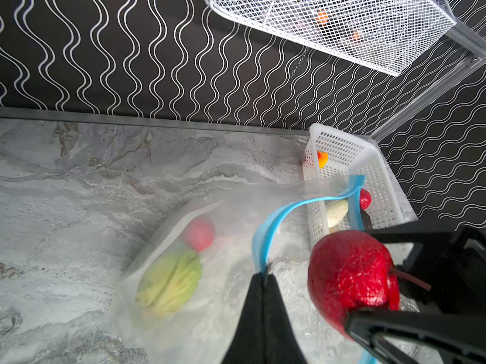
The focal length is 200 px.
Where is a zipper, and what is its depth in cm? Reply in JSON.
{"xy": [257, 246], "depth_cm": 9.9}
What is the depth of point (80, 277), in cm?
30.3
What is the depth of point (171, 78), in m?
0.43
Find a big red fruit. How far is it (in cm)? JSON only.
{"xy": [349, 277], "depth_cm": 11.2}
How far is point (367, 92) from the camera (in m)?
0.66
